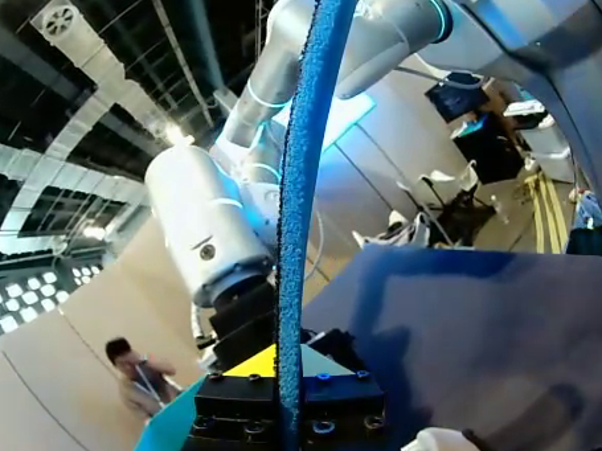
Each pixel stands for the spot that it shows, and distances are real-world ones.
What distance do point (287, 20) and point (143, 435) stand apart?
995 mm

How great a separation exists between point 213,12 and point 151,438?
5.666 metres

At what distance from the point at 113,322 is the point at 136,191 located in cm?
484.5

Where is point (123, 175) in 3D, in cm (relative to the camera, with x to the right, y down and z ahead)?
(-406.5, -121.4, 546.3)

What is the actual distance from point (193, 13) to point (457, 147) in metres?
4.558

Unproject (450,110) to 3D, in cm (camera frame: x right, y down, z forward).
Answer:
(135.4, -105.2, 212.3)

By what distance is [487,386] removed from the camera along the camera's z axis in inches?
9.77

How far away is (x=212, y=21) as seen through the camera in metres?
4.007

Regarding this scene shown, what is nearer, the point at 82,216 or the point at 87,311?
the point at 87,311

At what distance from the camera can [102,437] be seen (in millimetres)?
1202

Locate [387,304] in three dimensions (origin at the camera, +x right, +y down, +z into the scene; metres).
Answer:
(0.201, 0.183, 0.612)

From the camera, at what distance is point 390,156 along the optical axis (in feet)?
7.298

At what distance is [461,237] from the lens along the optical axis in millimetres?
1873

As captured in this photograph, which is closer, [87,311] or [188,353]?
[87,311]

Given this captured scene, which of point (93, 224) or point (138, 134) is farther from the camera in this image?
point (93, 224)

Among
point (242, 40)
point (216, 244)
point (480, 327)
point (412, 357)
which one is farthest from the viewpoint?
point (242, 40)

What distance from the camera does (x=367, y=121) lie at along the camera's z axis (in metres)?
2.202

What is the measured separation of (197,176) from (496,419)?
44.0cm

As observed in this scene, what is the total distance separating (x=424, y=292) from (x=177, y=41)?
5.467m

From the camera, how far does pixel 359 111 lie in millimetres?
1684

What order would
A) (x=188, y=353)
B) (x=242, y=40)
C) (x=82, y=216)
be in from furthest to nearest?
(x=82, y=216)
(x=242, y=40)
(x=188, y=353)

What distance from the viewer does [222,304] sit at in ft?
0.813

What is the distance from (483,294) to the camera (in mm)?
390
